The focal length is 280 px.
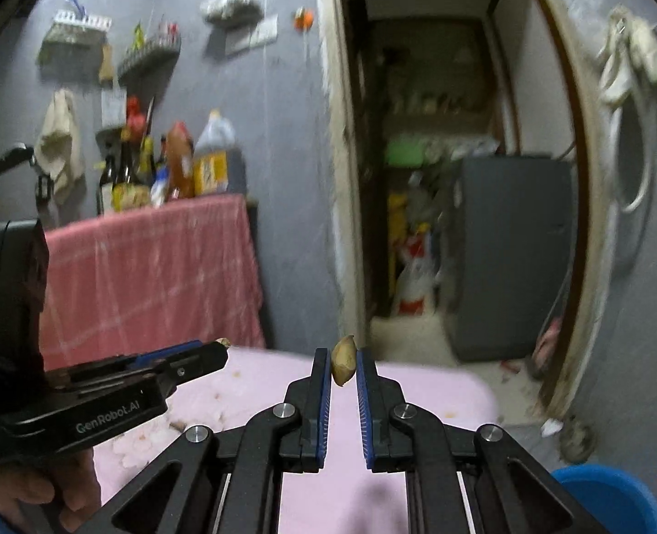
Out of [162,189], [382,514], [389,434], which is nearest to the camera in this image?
[389,434]

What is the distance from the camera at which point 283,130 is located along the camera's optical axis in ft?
2.126

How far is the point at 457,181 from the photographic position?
953mm

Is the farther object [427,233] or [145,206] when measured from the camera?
[427,233]

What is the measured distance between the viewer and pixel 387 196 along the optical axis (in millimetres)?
1487

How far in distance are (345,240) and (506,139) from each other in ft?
4.917

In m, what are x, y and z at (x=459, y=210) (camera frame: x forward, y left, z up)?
(0.959, -0.488, 0.219)

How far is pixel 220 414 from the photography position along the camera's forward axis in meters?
0.273

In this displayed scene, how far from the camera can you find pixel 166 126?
740mm

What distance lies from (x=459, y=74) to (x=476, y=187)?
1.264 meters

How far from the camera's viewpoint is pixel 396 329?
4.717 feet

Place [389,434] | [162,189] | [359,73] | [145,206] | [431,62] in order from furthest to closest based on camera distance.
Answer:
1. [431,62]
2. [359,73]
3. [162,189]
4. [145,206]
5. [389,434]

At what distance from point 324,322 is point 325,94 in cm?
59.9

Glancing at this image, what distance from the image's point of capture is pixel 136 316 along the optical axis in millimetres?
361

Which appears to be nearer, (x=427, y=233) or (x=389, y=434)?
(x=389, y=434)

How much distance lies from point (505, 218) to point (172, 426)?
1.073 m

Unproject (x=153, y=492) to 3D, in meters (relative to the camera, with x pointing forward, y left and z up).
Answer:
(0.039, 0.041, -0.050)

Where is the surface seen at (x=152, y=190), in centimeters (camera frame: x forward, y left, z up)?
(61.4, 46.0, 20.6)

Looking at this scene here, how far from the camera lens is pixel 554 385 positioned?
64.0 cm

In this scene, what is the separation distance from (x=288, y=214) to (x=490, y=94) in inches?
66.42

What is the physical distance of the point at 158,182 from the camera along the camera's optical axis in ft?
2.033

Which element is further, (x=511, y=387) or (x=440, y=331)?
(x=440, y=331)
